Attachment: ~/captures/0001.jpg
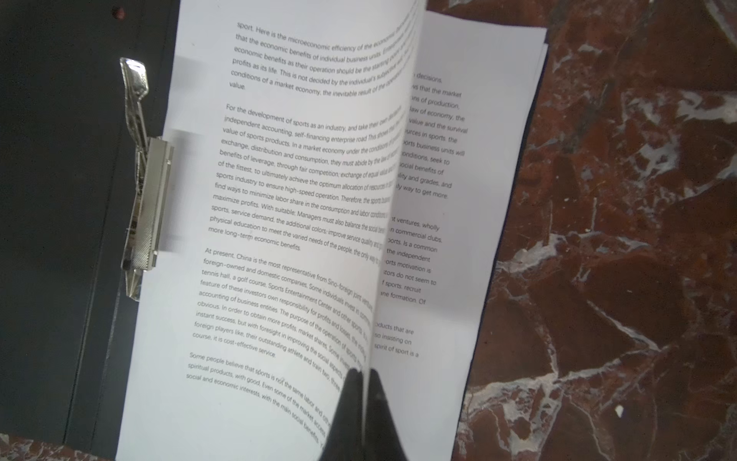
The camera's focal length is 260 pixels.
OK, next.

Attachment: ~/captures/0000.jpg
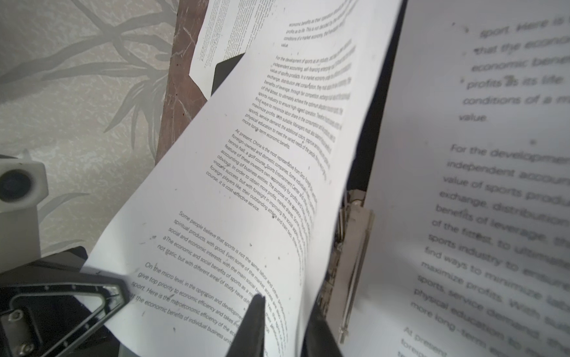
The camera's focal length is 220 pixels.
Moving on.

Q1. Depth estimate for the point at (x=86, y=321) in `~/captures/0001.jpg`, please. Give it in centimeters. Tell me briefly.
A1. Close to 17.1 cm.

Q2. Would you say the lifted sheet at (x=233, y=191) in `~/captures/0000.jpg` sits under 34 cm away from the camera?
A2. Yes

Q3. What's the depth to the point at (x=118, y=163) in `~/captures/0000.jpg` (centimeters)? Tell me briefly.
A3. About 59.5 cm.

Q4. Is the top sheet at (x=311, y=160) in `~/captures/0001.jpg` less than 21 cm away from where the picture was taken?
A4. Yes

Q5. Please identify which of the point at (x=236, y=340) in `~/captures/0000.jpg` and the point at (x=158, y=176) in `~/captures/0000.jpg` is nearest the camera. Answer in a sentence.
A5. The point at (x=236, y=340) in `~/captures/0000.jpg` is closer.

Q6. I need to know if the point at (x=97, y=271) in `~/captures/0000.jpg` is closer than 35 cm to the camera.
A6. Yes

